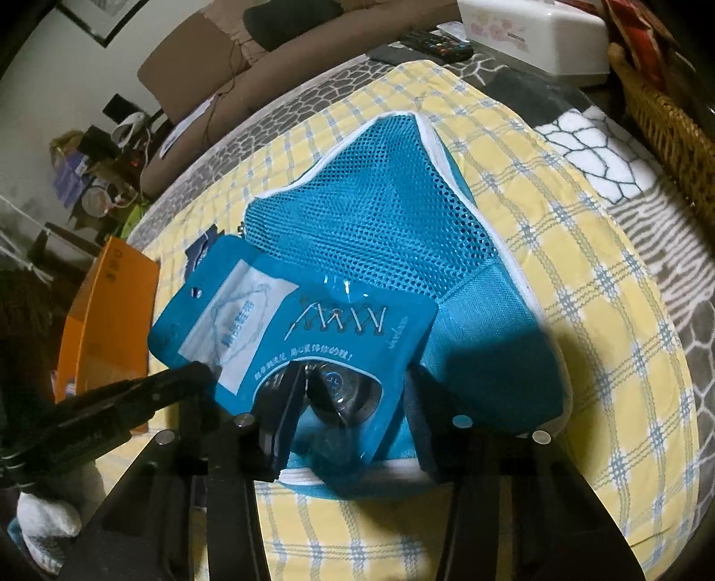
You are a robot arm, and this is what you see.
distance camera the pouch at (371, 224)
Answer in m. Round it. Roughly 0.16 meters from the viewpoint.
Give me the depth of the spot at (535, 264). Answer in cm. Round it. 12 centimeters or so.
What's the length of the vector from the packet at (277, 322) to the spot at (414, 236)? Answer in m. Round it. The distance is about 0.09 meters.
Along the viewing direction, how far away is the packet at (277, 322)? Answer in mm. About 148 millimeters from the camera.
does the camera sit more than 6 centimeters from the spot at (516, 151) yes
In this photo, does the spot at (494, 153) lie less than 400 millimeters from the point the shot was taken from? yes
